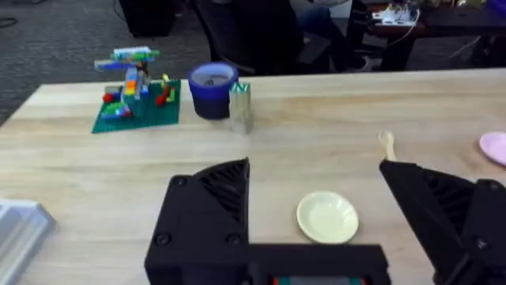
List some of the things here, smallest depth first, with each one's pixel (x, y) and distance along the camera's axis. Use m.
- white power strip: [24, 224]; 0.380 m
- pale yellow plate: [326, 217]; 0.390 m
- pink plate: [492, 144]; 0.478 m
- wooden spoon: [387, 138]; 0.501 m
- blue tape roll: [209, 84]; 0.550 m
- colorful toy brick model: [139, 102]; 0.582 m
- black office chair: [251, 38]; 1.140 m
- white power strip: [391, 17]; 1.174 m

